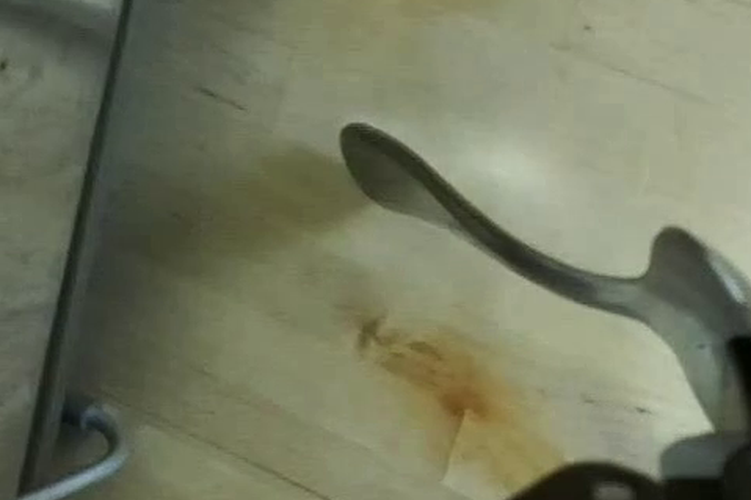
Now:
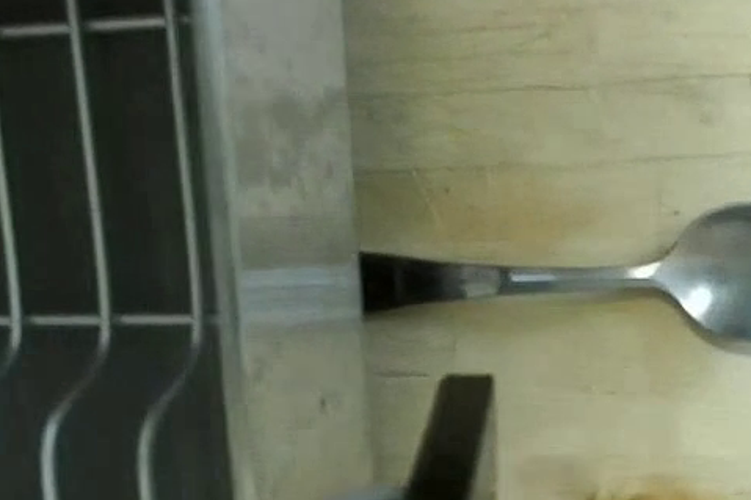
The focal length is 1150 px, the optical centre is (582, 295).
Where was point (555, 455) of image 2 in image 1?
[350, 259]
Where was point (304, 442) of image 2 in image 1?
out of view
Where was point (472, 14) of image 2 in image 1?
out of view
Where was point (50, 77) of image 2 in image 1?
out of view
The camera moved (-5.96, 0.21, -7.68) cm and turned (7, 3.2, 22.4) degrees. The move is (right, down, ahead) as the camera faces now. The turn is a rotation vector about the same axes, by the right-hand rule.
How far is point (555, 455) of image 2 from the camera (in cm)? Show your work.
Match in image 1: (350, 259)
Lens distortion: small
Corrected for the turn = (350, 259) rotated by (-7, -3.2, -22.4) degrees = (313, 503)
Shift in x = 313 - 555 = -242 px
Pixels from centre = 313 - 582 = -269 px
Depth = (focal length × move right - pixels from centre × move ahead) / shift = (1150 × (-5.96) - (-269) × (-7.68)) / (-242) = (-6854 - 2065.92) / (-242) = -8919.92 / (-242) = 36.9 cm
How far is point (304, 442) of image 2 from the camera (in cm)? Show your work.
Match in image 1: out of view, so can't triangulate
Depth ≈ 28.1 cm
